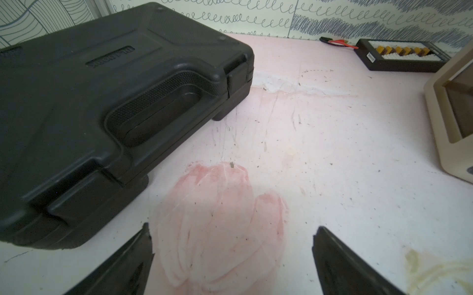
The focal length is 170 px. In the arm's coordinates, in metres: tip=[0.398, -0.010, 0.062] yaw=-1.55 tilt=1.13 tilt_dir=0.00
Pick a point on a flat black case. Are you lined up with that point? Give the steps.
Flat black case: at (102, 102)
Where the gripper would land if lowered straight down: (230, 250)
Offset right in the picture ≈ -0.100 m
Offset up in the picture ≈ 0.082 m
Picture right, in the arm's axes = (cos(yaw), sin(yaw)) = (cos(-1.55), sin(-1.55)) = (0.021, -1.000)
Picture up, in the arm's axes = (-sin(yaw), cos(yaw)) = (1.000, 0.021)
Move = offset right · picture right + offset up · picture up = -0.100 · (0.021, -1.000) + 0.082 · (1.000, 0.021) = (0.080, 0.102) m
New position = tip + move = (0.398, -0.010) + (0.080, 0.102) = (0.478, 0.092) m
Length of the move = √(0.080² + 0.102²) = 0.130 m
Lined up (within 0.02 m)? 0.130 ≥ 0.02, so no
